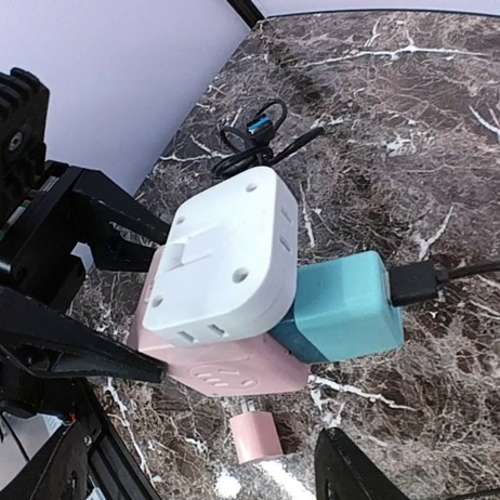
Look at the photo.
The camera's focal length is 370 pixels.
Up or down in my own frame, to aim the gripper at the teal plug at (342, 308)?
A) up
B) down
A
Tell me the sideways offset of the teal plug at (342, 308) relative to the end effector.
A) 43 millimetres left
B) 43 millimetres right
B
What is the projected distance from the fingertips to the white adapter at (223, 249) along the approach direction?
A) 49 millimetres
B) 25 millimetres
A
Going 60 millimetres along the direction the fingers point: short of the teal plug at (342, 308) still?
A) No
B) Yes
A
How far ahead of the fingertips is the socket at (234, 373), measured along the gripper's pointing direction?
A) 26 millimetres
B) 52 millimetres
B
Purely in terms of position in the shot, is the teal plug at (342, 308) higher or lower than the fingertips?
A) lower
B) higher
B
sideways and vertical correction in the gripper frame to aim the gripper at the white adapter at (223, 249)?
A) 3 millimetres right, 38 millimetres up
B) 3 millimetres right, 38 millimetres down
A
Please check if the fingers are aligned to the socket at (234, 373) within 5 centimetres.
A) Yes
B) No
A
